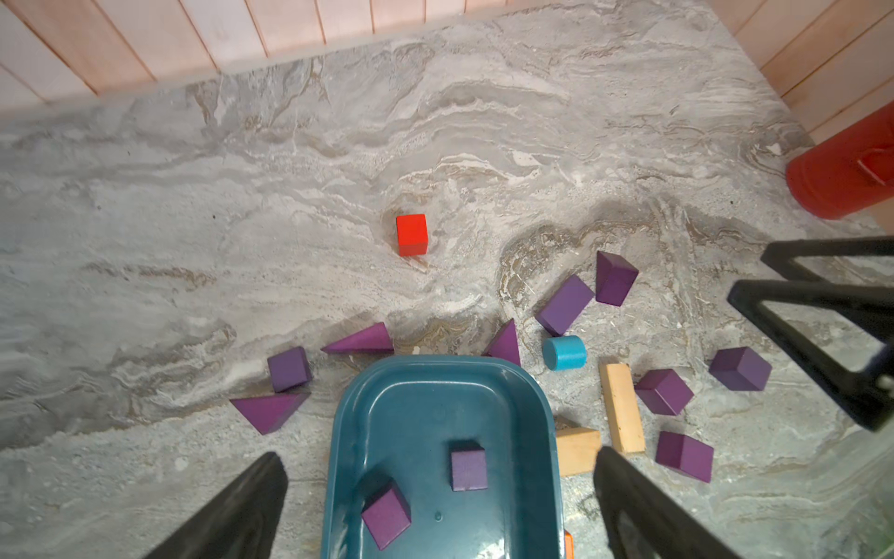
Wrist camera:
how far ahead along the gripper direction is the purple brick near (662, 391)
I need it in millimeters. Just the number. 154
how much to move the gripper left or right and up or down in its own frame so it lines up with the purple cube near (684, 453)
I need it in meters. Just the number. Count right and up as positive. 0.217, -0.160
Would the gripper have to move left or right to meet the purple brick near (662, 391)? right
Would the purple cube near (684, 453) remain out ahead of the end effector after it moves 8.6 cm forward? Yes.
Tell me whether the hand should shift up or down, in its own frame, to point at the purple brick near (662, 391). down
